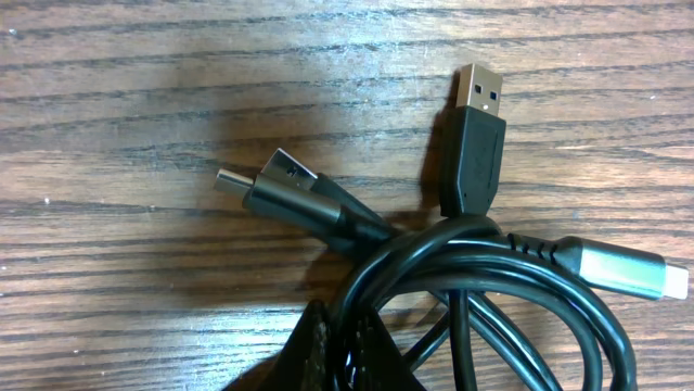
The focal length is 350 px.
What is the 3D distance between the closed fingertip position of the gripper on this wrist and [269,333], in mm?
25

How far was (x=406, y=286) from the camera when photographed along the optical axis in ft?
0.293

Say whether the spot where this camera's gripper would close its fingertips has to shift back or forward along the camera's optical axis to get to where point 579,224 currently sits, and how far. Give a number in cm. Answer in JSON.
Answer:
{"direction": "forward", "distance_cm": 2.1}

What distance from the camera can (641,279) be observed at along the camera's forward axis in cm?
8.7

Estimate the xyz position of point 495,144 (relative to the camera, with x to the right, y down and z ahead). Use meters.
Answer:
(0.040, -0.014, 0.096)

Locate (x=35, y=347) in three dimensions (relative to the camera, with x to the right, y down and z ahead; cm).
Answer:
(-8.4, 4.0, 9.4)

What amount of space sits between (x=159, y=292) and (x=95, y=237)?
22 mm

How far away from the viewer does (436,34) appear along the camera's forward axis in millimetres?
95

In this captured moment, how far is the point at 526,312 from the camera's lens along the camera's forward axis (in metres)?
0.120

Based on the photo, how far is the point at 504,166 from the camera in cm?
10.7

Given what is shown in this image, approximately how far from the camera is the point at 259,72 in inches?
3.53

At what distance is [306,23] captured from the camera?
89 millimetres

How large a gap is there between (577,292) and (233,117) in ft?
0.317

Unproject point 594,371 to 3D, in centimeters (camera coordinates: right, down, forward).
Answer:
(7.0, 5.0, 10.0)

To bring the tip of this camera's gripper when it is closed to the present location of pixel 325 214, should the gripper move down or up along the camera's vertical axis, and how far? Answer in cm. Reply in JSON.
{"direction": "up", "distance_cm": 2.9}

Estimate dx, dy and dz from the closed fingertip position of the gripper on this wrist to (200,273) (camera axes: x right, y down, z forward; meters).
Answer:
(-0.040, -0.012, 0.002)

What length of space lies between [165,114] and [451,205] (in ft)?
0.255

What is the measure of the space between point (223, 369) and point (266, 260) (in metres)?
0.037

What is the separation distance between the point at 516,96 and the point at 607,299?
0.083 m

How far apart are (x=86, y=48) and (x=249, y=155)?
0.146 ft

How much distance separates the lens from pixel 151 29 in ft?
0.274

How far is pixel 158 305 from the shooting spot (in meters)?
0.097
